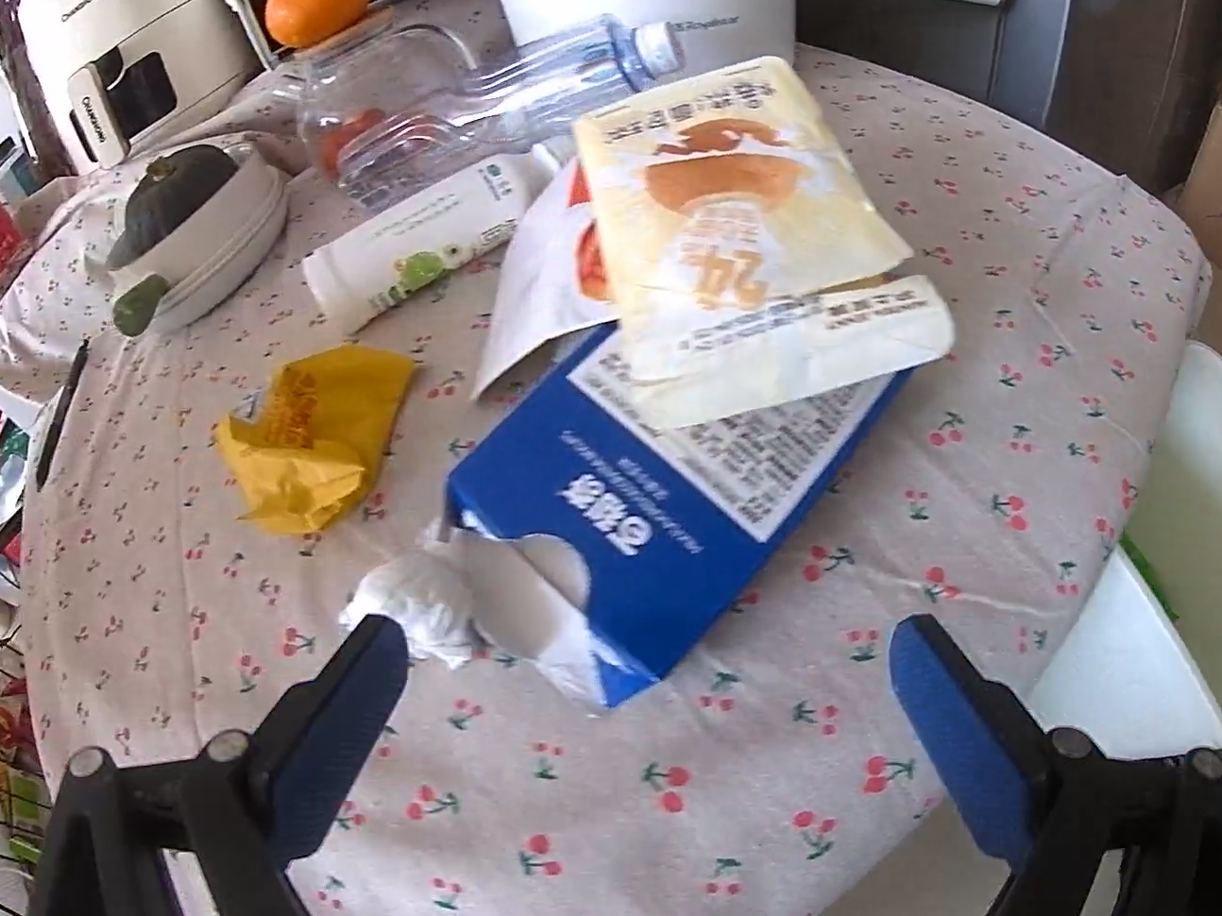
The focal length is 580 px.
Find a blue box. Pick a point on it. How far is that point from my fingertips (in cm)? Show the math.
Where the fingertips would meet: at (645, 609), depth ≈ 13.1 cm
Blue box: at (673, 517), depth ≈ 16.3 cm
Ahead = object depth - fingertip depth = 16.3 - 13.1 = 3.2 cm
Right of the fingertips ≈ 0.8 cm
Down from the fingertips ≈ -1.8 cm
Straight-line distance = √(ahead² + right² + down²) = √(3.2² + 0.8² + (-1.8)²) = 3.8 cm
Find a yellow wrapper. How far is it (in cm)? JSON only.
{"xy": [306, 458], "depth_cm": 18.8}
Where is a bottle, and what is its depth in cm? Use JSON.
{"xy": [517, 100], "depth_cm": 26.4}
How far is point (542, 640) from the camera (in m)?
0.17
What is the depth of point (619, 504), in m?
0.16
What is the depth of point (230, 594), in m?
0.20
